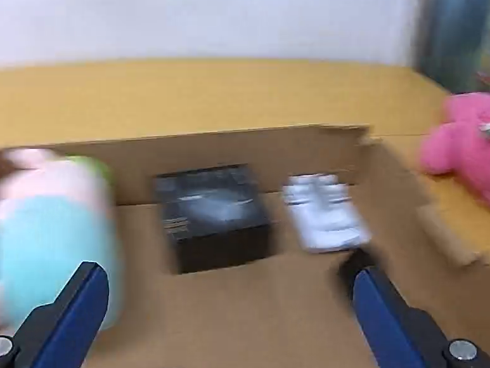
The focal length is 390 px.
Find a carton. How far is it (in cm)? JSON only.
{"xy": [215, 217], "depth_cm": 35.3}
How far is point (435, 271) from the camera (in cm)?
33.9
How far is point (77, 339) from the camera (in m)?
0.09
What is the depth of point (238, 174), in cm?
41.1
